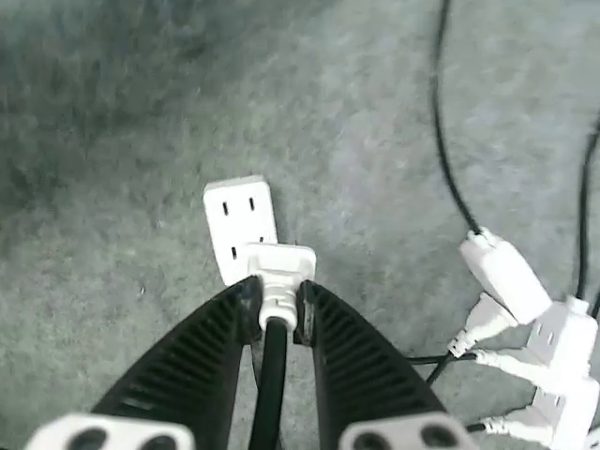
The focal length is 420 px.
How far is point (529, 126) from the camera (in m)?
0.233
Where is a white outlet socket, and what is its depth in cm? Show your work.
Position in the image: (238, 203)
Edges: (211, 236), (274, 223)
Apparent span = sqrt((274 - 211)**2 + (236 - 223)**2) = 64 px
Actual span ~ 2.9 cm
Depth = focal length * actual span / apparent span = 420 * 2.9 / 64 = 19.0 cm
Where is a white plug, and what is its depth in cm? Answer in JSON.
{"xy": [282, 266], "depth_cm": 13.8}
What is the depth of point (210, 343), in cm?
10.1
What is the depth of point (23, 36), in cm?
17.7
